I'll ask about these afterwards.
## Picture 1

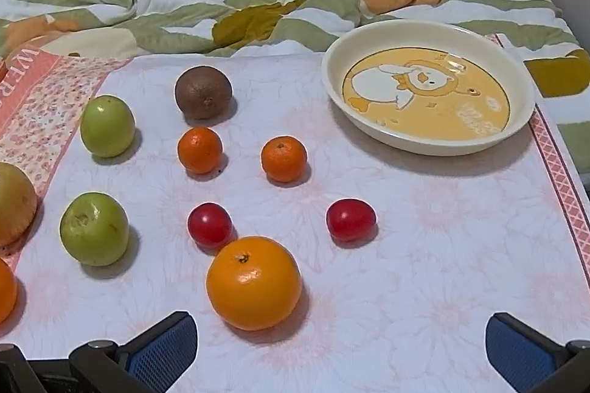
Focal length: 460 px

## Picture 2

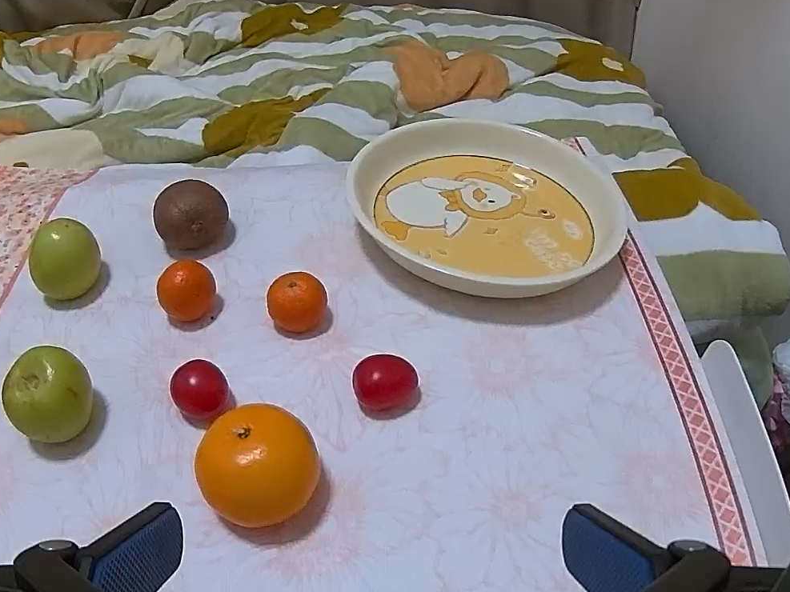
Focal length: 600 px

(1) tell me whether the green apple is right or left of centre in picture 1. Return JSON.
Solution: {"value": "left"}
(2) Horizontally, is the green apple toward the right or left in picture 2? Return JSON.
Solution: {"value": "left"}
